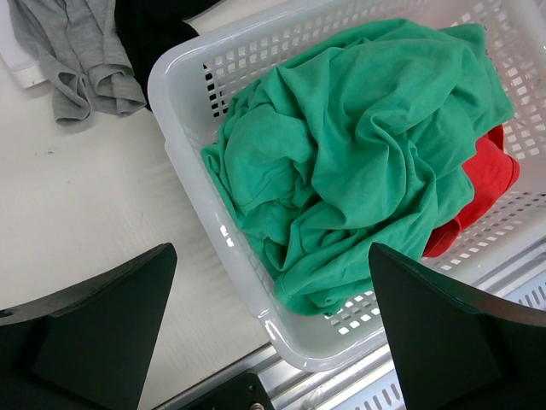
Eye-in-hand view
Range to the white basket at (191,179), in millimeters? The white basket at (191,179) sits about 239 millimeters away.
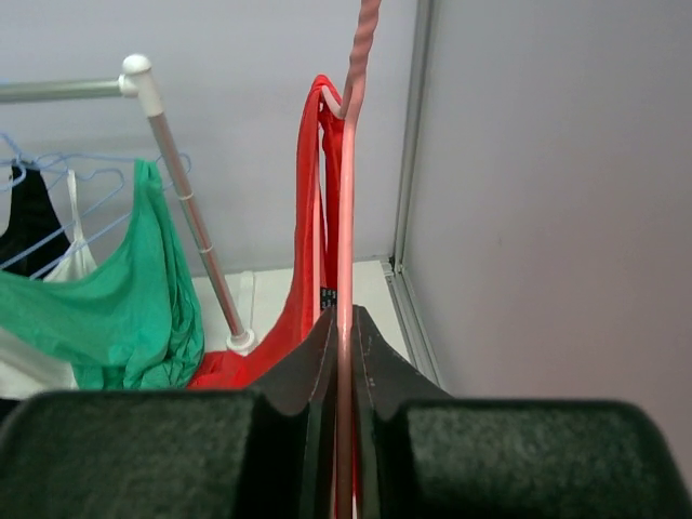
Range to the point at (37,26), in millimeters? The point at (37,26) sits about 623 millimeters away.
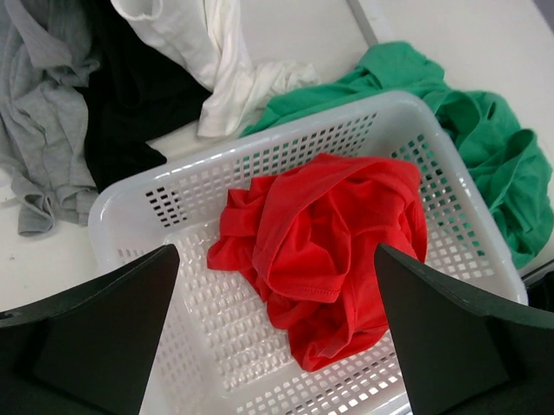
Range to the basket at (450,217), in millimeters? The basket at (450,217) sits about 362 millimeters away.
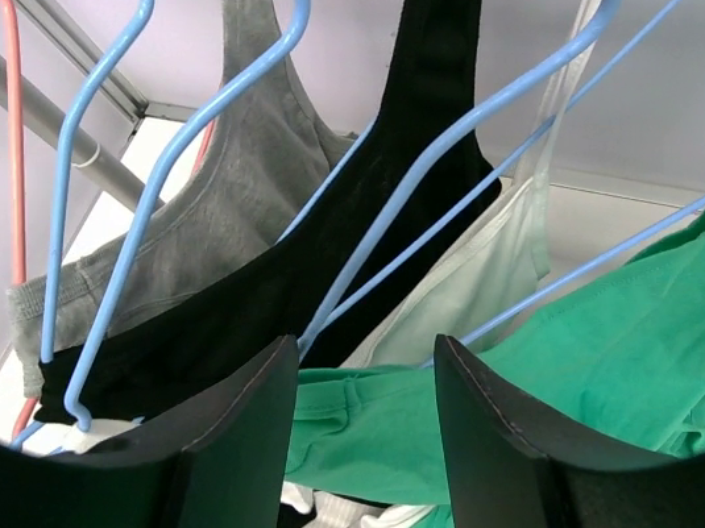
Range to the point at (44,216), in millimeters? The point at (44,216) sits about 704 millimeters away.
